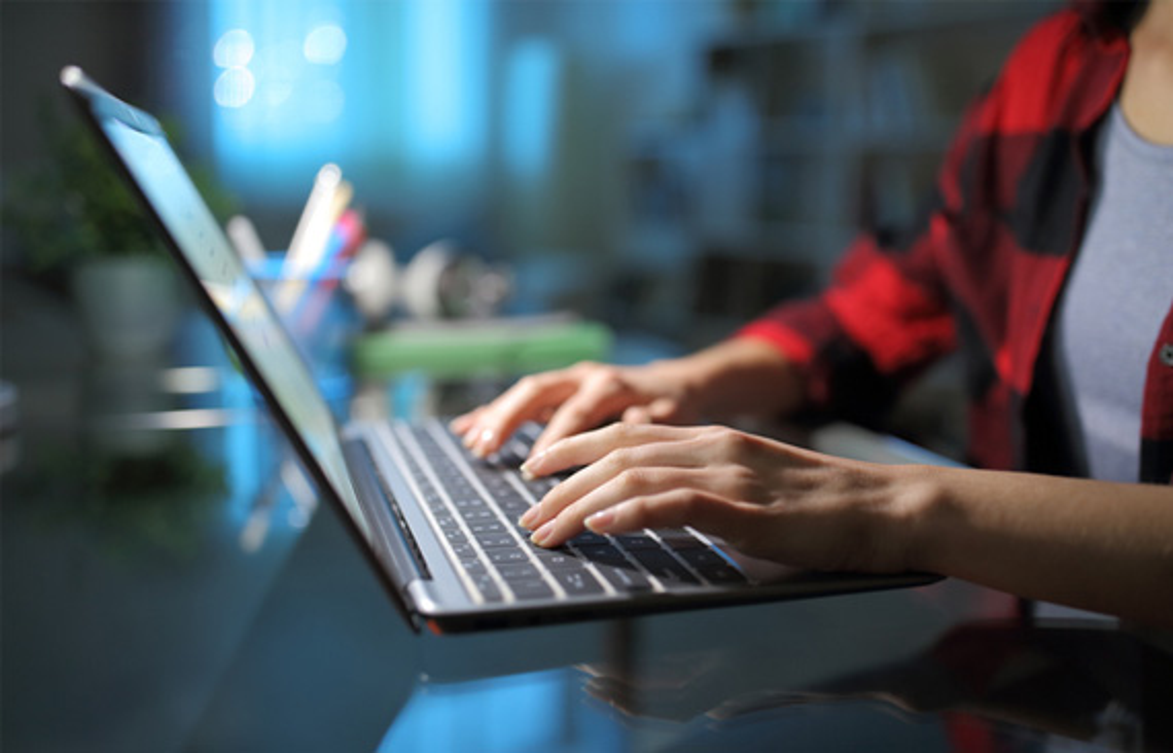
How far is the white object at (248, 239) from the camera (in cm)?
135.2
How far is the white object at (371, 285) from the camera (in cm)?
144.6
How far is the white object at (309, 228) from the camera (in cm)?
135.9
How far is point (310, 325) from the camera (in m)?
1.273
